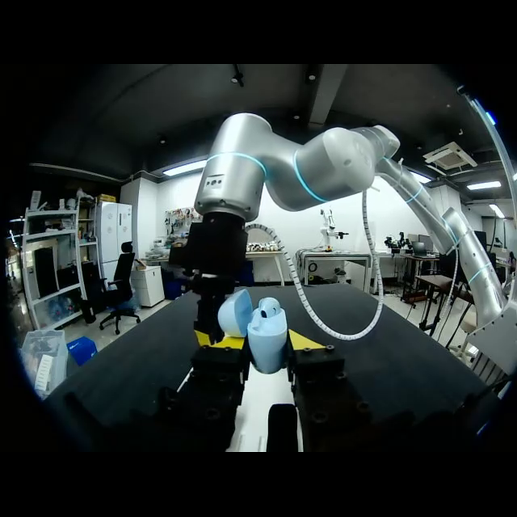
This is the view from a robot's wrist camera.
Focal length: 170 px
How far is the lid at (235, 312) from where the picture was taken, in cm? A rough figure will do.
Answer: 10
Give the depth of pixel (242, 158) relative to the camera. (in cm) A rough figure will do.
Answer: 19
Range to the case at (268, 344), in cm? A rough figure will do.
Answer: 9
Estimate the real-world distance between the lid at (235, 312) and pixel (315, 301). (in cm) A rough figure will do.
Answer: 45
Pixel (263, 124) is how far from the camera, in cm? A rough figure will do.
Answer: 21
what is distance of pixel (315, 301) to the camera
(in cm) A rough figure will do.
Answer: 52
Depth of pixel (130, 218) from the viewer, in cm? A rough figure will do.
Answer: 248
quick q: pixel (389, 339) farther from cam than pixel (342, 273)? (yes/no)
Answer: No.
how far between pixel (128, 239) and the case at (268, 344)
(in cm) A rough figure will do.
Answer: 374
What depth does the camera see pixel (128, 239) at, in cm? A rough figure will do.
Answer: 247
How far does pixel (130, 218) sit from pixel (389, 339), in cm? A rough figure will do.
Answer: 395
